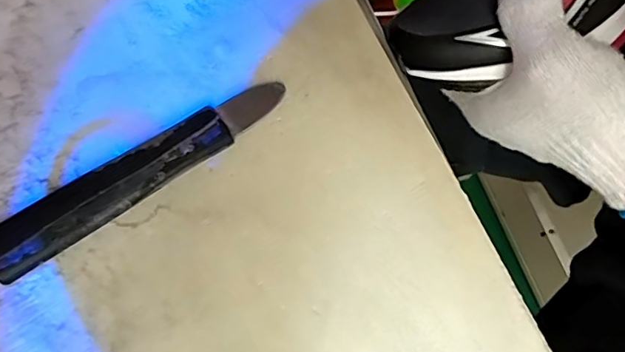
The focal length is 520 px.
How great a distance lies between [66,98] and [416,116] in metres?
0.195

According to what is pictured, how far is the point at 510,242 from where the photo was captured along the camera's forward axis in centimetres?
91.2

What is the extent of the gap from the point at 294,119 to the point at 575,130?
0.476 ft

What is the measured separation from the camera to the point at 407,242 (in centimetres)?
26.6

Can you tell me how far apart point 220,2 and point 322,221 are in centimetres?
14.7

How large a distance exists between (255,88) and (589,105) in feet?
0.561

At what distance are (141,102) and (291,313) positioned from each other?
5.63 inches

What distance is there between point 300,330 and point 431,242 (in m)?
0.079

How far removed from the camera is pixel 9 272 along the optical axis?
9.86 inches

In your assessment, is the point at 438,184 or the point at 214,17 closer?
the point at 438,184

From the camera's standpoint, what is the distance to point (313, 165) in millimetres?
281

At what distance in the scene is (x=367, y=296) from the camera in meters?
0.260

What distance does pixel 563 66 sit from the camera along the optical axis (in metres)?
0.251

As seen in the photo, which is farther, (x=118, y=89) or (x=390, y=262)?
(x=118, y=89)

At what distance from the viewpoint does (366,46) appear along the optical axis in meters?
0.304

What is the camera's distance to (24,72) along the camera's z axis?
29.5 centimetres

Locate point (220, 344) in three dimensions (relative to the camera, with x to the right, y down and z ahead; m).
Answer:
(-0.044, 0.082, 0.254)

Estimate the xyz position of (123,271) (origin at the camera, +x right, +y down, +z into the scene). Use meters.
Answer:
(-0.095, 0.048, 0.264)

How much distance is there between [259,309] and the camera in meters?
0.259

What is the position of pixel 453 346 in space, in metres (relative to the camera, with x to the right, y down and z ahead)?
(0.069, 0.083, 0.255)
